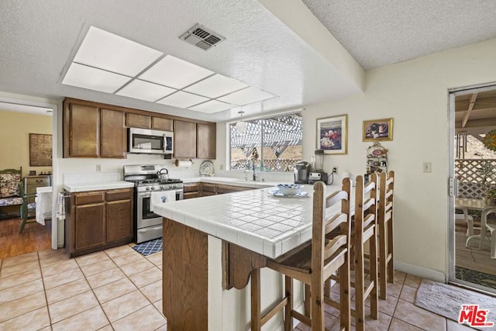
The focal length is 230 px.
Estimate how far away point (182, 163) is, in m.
4.590
